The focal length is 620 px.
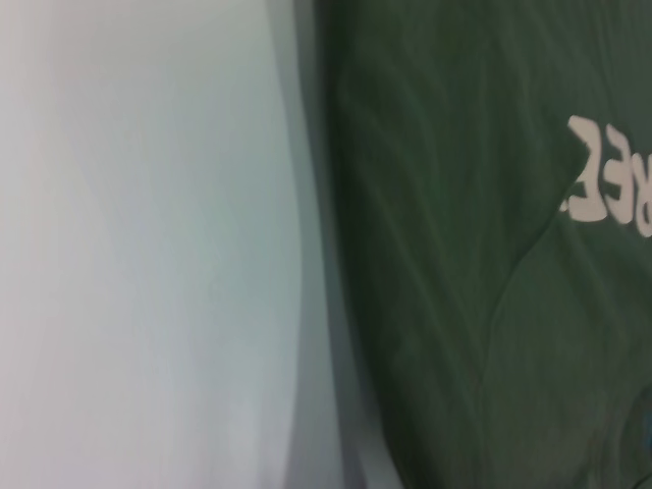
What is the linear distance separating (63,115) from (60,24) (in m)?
0.023

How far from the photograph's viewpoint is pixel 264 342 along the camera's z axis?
18.5cm

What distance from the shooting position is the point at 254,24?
7.63 inches

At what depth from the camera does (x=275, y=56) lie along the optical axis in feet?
0.656

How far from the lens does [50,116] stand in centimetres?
14.9

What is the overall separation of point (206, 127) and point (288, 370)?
7.7 cm

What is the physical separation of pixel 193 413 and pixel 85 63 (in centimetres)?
9.4

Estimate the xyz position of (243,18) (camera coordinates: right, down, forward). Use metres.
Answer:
(-0.023, -0.070, 0.191)

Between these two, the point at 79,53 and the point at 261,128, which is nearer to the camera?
the point at 79,53

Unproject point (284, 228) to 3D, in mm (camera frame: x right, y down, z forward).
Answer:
(-11, -6, 195)

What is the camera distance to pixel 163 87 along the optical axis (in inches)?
6.73

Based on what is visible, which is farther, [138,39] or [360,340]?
[360,340]

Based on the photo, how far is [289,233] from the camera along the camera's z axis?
0.196 meters

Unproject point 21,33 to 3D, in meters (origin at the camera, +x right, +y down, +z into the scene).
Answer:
(-0.070, -0.051, 0.147)

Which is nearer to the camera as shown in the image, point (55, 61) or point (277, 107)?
point (55, 61)

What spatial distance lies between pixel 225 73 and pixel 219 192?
1.45 inches

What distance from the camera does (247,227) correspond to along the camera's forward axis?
0.185 metres

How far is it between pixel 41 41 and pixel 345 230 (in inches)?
4.19

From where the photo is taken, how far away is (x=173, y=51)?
0.175 metres

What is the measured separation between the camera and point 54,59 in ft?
0.497
